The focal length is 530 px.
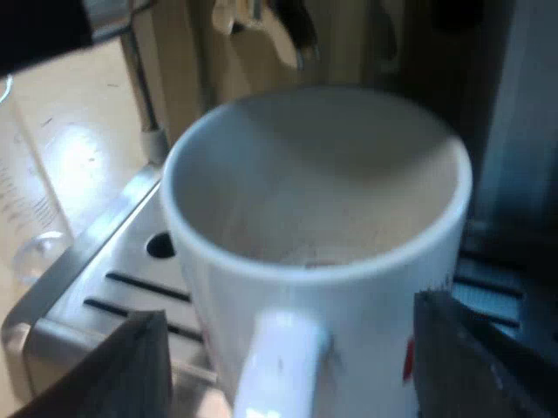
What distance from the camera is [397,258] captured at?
0.12 meters

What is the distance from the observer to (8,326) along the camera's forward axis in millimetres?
232

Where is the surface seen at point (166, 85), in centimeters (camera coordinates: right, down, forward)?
(-5.6, -6.2, 24.9)

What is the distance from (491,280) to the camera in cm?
22.8

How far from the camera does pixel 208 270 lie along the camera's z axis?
0.12m

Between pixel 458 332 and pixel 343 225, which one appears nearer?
pixel 458 332

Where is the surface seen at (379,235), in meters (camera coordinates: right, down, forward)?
(0.034, 0.006, 0.195)

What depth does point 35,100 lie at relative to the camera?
1.563ft

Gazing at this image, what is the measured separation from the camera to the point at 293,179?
19.0cm

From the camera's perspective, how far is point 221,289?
0.13 metres

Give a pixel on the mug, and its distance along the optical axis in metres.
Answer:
(323, 174), 0.189 metres

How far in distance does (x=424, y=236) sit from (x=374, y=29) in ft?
0.29

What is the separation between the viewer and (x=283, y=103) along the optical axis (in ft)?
0.56

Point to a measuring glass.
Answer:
(26, 192)

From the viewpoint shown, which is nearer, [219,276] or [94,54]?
[219,276]

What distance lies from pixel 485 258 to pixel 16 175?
23.2 centimetres

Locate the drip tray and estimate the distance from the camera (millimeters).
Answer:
[113,279], 244 millimeters

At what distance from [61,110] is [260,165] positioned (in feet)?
1.13

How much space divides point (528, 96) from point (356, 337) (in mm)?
123

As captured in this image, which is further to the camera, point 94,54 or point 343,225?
point 94,54
